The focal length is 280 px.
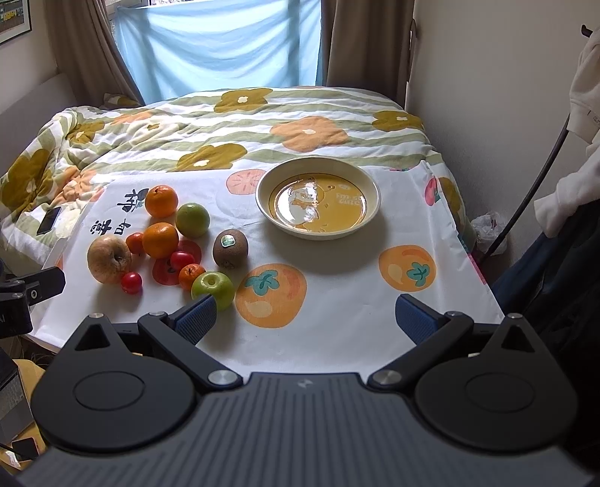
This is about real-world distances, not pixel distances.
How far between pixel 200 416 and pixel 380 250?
38.5 cm

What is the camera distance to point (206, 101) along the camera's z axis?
1254mm

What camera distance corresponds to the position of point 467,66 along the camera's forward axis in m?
0.836

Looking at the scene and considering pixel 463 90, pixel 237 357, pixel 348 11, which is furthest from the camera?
pixel 348 11

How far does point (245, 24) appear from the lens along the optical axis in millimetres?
1297

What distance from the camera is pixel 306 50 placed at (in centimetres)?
145.7

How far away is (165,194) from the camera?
0.429 meters

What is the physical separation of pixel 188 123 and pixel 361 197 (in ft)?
3.250

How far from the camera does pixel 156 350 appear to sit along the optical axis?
7.1cm

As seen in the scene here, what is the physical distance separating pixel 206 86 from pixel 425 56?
4.287ft

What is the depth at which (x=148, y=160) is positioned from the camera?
92.6cm

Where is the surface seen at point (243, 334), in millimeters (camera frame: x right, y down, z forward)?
(-72, 125, 313)

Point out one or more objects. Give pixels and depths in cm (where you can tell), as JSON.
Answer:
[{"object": "bowl", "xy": [371, 210], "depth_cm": 42.9}, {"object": "cable", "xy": [533, 187]}, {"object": "green apple", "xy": [213, 287]}, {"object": "pale sleeve", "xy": [585, 112]}]

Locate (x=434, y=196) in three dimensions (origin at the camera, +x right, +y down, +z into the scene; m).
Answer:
(0.227, -0.058, 0.445)

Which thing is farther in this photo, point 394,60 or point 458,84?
point 394,60

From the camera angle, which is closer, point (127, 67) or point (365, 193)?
point (365, 193)

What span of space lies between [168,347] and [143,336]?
1.7 cm

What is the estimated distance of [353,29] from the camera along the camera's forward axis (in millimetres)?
1211
